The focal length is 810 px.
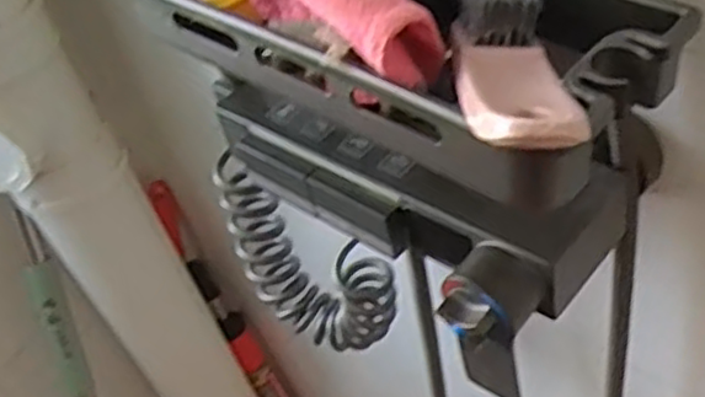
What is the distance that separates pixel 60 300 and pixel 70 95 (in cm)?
30.6

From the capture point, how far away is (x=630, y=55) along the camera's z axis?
0.995ft

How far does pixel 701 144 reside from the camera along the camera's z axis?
40.9 centimetres

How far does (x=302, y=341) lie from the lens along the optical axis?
4.058ft

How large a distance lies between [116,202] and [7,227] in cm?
18.5

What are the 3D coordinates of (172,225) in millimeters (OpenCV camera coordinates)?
(-243, 37, 1152)

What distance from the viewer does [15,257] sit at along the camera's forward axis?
104.4cm

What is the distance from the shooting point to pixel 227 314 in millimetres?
1275

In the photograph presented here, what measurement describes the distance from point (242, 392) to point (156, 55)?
1.844 ft

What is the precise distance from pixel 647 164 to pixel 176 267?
0.733 meters

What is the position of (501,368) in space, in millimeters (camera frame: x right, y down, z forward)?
(78, 89, 415)

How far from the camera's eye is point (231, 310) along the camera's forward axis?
1.276 m

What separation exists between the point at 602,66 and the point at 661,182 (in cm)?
16.7

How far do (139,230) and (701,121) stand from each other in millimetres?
718

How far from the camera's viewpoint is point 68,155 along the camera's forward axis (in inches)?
33.08

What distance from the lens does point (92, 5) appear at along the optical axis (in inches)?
33.78

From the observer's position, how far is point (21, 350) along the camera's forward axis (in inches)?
43.74

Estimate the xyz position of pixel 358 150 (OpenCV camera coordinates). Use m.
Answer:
(0.005, -0.028, 0.469)
